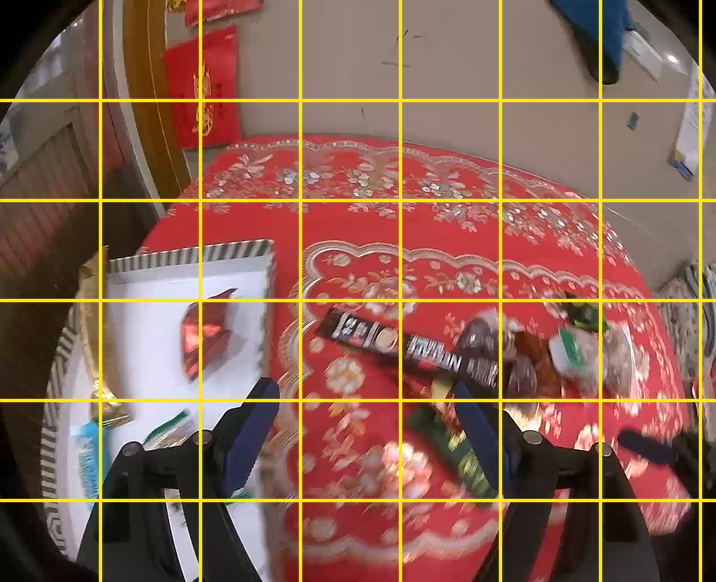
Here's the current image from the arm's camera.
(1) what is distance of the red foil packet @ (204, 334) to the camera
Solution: about 16.8 cm
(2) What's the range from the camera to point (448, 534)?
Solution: about 13.5 cm
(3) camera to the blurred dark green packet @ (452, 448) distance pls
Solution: about 16.3 cm
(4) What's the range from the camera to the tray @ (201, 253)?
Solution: about 21.0 cm
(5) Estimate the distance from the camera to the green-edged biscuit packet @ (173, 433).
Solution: about 13.6 cm
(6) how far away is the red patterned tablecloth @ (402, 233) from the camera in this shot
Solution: about 29.3 cm
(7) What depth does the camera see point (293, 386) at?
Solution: about 18.8 cm
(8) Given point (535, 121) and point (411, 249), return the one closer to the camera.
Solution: point (411, 249)
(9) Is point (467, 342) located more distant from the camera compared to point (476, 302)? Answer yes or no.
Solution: no
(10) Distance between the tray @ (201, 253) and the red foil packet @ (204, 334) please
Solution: about 8.5 cm
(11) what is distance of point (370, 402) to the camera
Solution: about 18.8 cm
